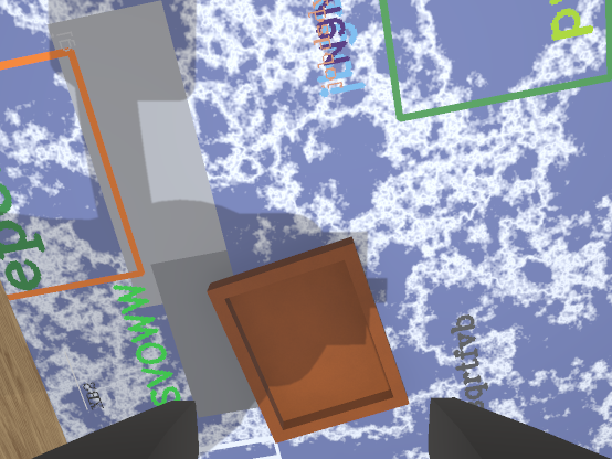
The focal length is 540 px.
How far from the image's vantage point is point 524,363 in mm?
329

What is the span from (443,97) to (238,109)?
10.7cm

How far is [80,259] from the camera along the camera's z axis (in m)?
0.31

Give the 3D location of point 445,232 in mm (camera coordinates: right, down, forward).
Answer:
(79, 2, 302)

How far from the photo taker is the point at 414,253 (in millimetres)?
307

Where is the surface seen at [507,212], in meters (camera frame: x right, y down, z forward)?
(0.112, -0.009, 0.298)

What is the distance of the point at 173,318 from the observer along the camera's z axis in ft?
1.05

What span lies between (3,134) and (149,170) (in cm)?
7.8

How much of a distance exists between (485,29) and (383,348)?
0.594ft

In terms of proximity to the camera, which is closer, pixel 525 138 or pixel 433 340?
pixel 525 138

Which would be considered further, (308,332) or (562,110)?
(308,332)

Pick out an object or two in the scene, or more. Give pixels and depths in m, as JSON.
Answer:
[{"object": "tray", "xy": [309, 340], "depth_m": 0.322}]

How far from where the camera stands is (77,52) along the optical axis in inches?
10.80

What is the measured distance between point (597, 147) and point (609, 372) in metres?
0.14

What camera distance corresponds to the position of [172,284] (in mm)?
314

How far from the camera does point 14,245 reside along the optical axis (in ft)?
1.01

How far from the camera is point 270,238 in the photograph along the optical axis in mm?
305
